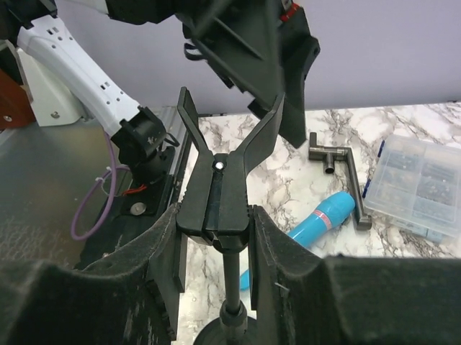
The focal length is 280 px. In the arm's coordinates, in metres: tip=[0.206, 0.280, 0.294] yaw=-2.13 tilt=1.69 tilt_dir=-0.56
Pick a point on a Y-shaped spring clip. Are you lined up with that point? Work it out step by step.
Y-shaped spring clip: at (215, 205)
Spot straight below the gripper: (221, 211)
Gap right in the image ~ -0.002 m
Gap up in the image ~ -0.010 m (measured in the arm's xy plane; from this camera angle, the point appears above the landing spot)
Image right, in the arm's axes = (cos(yaw), sin(yaw)) = (cos(-2.13), sin(-2.13)) = (-0.531, -0.848)
Image up, in the arm's axes = (-sin(yaw), cos(yaw)) = (0.848, -0.531)
Move = gap right * image right + gap up * image up = -0.002 * (-0.531, -0.848) + (-0.010) * (0.848, -0.531) = (-0.007, 0.007) m
New position = tip + move = (0.206, 0.280) + (-0.007, 0.007) = (0.199, 0.287) m
Length of the move = sqrt((-0.007)**2 + 0.007**2) = 0.010 m
Lined up (within 0.02 m)? 0.010 < 0.02, so yes
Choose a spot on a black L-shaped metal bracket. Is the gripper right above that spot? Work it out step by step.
Black L-shaped metal bracket: at (352, 177)
Spot straight below the gripper: (221, 211)
Gap right in the image ~ 0.207 m
Gap up in the image ~ 0.277 m
Image right, in the arm's axes = (cos(yaw), sin(yaw)) = (cos(-2.13), sin(-2.13)) = (-0.531, -0.848)
Image up, in the arm's axes = (-sin(yaw), cos(yaw)) = (0.848, -0.531)
Move = gap right * image right + gap up * image up = 0.207 * (-0.531, -0.848) + 0.277 * (0.848, -0.531) = (0.125, -0.323) m
New position = tip + move = (0.206, 0.280) + (0.125, -0.323) = (0.331, -0.043) m
Length of the move = sqrt(0.125**2 + (-0.323)**2) = 0.346 m
Lined up (within 0.02 m)? 0.346 >= 0.02, so no
